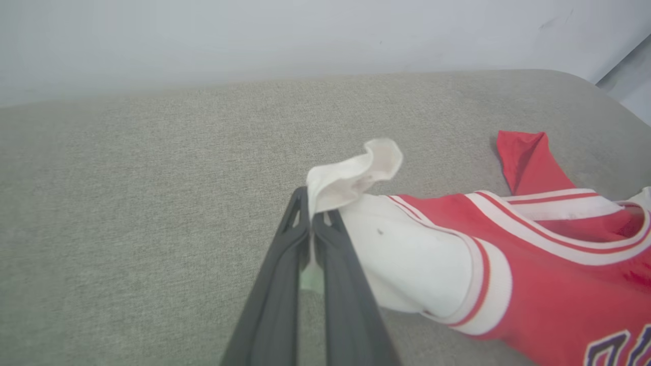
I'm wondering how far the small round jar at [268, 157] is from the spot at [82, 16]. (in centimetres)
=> No small round jar in view
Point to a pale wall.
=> [305, 36]
